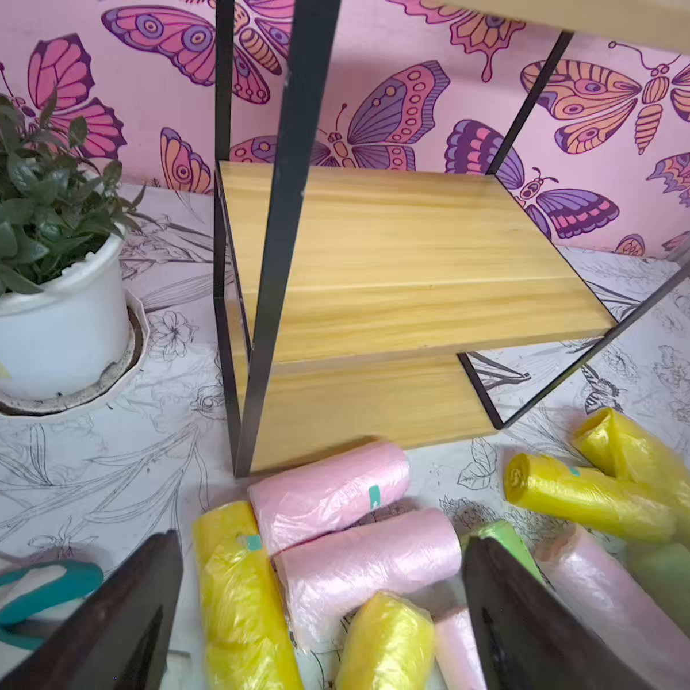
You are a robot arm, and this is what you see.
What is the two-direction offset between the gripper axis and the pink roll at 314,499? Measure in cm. Left 0.9 cm, down 16.0 cm
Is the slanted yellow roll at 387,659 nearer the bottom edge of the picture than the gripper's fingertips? Yes
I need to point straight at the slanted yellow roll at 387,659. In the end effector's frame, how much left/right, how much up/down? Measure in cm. Right 4.1 cm, down 20.2 cm
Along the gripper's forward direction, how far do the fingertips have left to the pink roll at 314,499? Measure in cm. Approximately 16.0 cm
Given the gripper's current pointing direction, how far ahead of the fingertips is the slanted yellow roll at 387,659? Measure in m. Approximately 0.074 m
